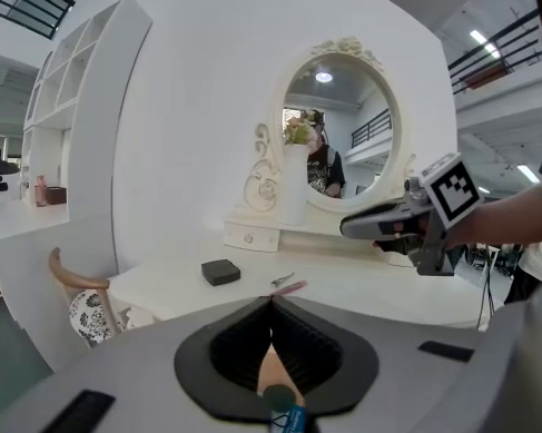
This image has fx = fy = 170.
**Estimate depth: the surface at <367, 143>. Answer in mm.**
565 mm

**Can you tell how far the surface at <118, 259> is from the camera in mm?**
722 mm

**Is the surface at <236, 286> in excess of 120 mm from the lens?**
yes

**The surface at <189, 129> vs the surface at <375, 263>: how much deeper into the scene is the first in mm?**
92 mm

